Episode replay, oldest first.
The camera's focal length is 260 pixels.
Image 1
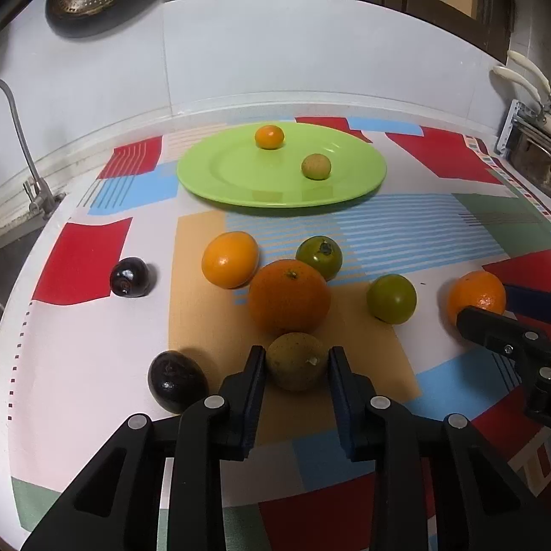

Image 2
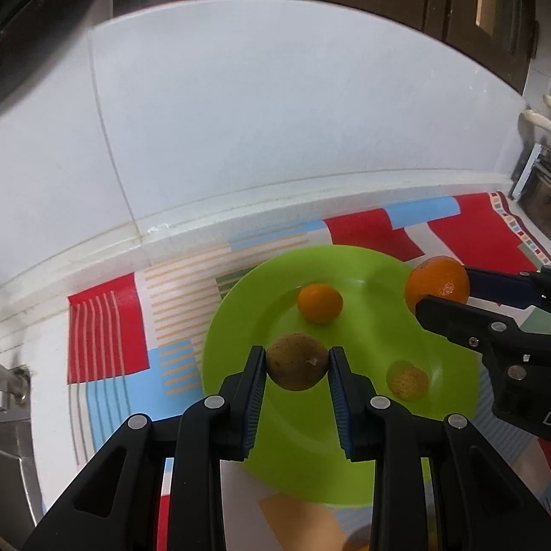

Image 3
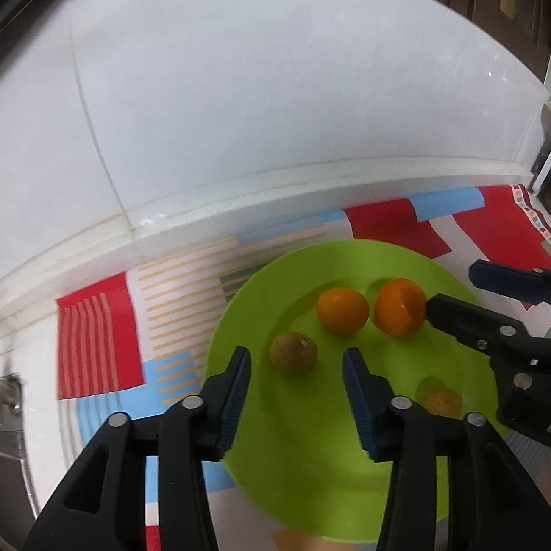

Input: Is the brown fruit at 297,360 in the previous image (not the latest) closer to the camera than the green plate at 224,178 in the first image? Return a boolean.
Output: true
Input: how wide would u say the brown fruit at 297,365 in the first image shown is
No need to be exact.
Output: 26 millimeters
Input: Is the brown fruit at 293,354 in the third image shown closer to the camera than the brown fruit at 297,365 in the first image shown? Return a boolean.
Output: false
